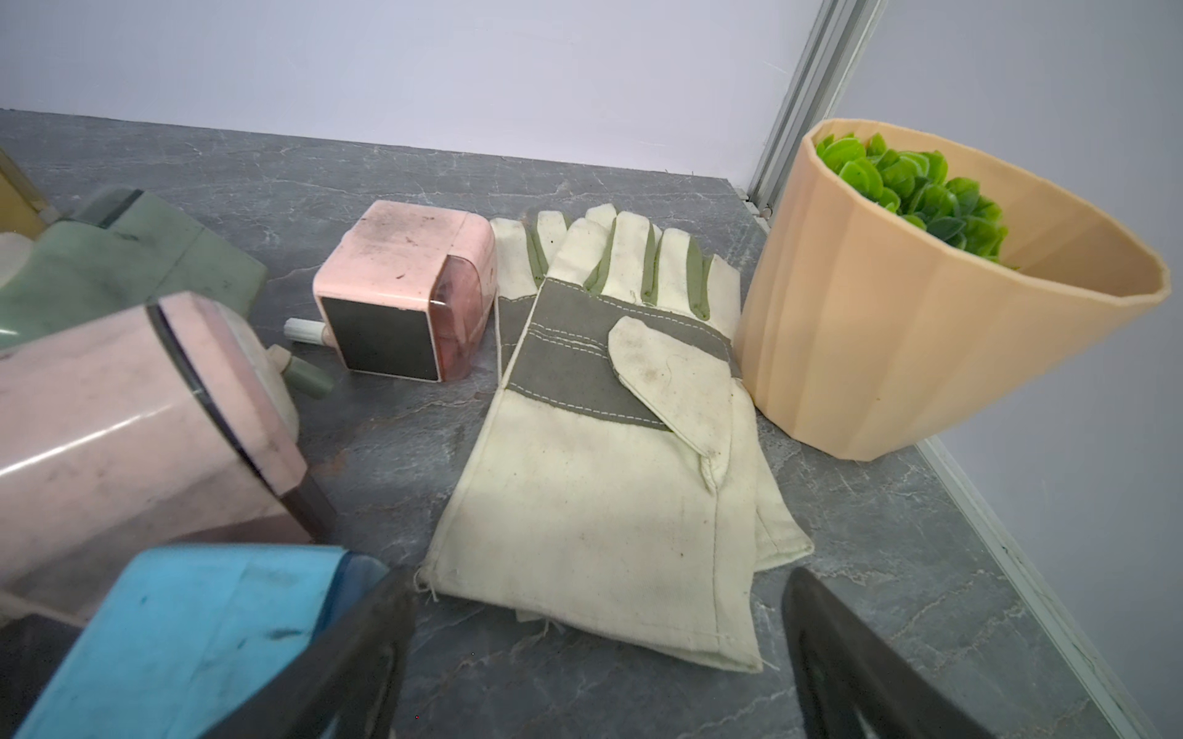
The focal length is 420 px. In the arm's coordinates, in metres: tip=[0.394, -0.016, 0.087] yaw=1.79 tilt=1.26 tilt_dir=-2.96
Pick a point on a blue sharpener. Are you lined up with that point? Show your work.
Blue sharpener: at (192, 627)
Spot straight below the gripper: (570, 669)
Error right in the picture ≈ -0.086 m
Error up in the picture ≈ -0.006 m, ignoring height (the point only appears above the landing spot because of the viewpoint)
Picture right, in the arm's axes = (cos(yaw), sin(yaw)) = (cos(1.79), sin(1.79)) = (-0.217, 0.976)
Picture up, in the arm's axes = (-sin(yaw), cos(yaw)) = (-0.976, -0.217)
Move = error right × picture right + error up × picture up = -0.086 × (-0.217, 0.976) + (-0.006) × (-0.976, -0.217) = (0.025, -0.083) m
New position = tip + move = (0.394, -0.016) + (0.025, -0.083) = (0.419, -0.099) m
Length of the move = √(0.025² + (-0.083)²) = 0.087 m
Lined up (within 0.02 m)? 0.087 ≥ 0.02, so no
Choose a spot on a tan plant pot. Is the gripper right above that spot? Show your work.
Tan plant pot: at (927, 307)
Spot straight below the gripper: (570, 669)
Error right in the picture ≈ 0.117 m
Error up in the picture ≈ 0.088 m
Picture right, in the arm's axes = (cos(yaw), sin(yaw)) = (cos(1.79), sin(1.79)) = (-0.217, 0.976)
Picture up, in the arm's axes = (-sin(yaw), cos(yaw)) = (-0.976, -0.217)
Move = error right × picture right + error up × picture up = 0.117 × (-0.217, 0.976) + 0.088 × (-0.976, -0.217) = (-0.111, 0.095) m
New position = tip + move = (0.394, -0.016) + (-0.111, 0.095) = (0.283, 0.079) m
Length of the move = √((-0.111)² + 0.095²) = 0.146 m
Lined up (within 0.02 m)? 0.146 ≥ 0.02, so no
